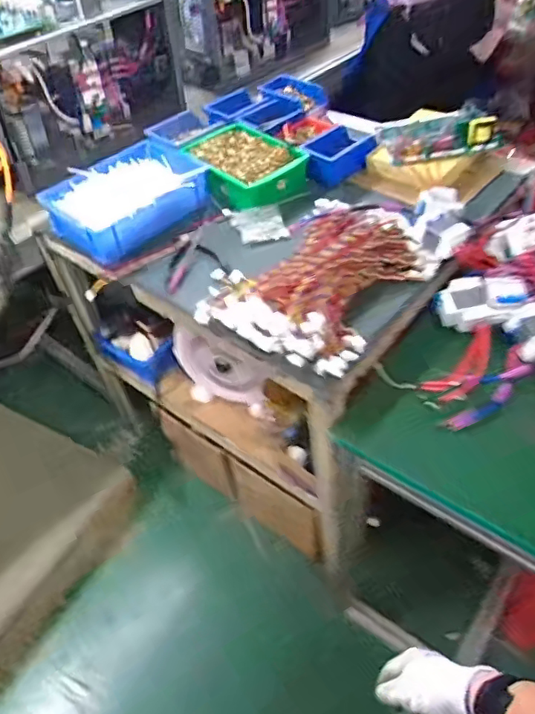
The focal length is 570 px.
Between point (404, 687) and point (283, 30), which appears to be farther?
point (283, 30)

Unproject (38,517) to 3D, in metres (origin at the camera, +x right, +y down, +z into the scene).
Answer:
(-0.669, 0.469, 1.686)

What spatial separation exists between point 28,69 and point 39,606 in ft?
4.24

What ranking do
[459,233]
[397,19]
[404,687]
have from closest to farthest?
[404,687] → [459,233] → [397,19]

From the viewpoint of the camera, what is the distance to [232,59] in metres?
1.75

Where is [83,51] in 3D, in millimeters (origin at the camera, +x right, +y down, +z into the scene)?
(-432, -717, 1346)

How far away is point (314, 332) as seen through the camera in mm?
896

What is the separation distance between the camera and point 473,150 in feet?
4.01

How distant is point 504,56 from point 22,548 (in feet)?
7.51

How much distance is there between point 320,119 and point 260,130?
217 millimetres

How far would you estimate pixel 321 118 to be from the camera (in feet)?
4.76

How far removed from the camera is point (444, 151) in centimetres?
124.8

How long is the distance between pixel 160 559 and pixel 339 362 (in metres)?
0.96

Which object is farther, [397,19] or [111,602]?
[397,19]

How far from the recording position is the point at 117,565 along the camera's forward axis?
1.54m

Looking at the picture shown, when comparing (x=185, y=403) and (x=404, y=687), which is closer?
(x=404, y=687)

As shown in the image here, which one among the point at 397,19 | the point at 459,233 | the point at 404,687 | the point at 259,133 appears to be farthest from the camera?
the point at 397,19

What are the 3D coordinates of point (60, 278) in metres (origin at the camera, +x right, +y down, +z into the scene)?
(-0.481, -0.182, 1.338)

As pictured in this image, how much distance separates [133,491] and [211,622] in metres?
0.40

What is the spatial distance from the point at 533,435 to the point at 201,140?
3.064 ft

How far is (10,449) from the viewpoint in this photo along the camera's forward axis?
165.2 cm

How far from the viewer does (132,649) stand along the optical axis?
4.667 feet

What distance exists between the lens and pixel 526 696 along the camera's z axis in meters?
0.50
